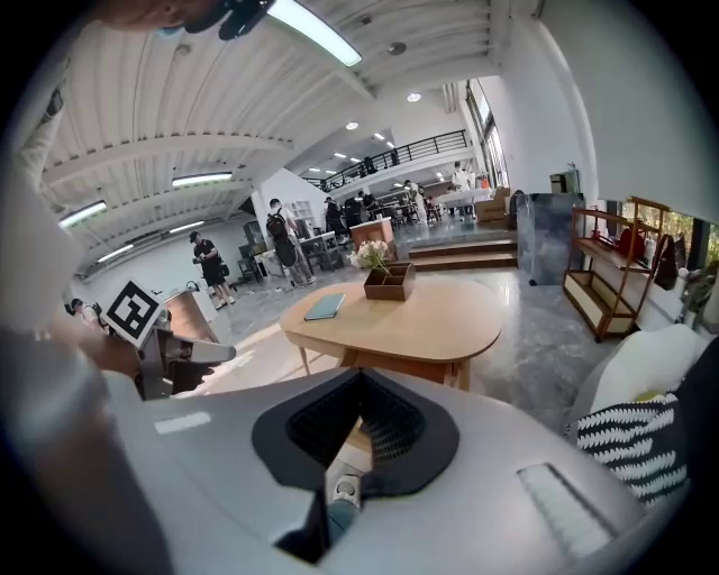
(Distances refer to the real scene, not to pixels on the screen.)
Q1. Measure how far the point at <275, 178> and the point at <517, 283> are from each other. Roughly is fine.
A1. Straight line: 18 ft.

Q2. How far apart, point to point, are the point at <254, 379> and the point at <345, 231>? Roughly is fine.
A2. Looks like 11 ft.

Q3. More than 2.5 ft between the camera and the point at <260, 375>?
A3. yes

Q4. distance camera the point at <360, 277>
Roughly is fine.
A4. Close to 8 ft.

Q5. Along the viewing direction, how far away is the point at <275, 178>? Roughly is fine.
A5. Estimated at 13 ft.

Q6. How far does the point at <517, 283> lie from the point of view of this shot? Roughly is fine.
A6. Somewhere near 4 ft.

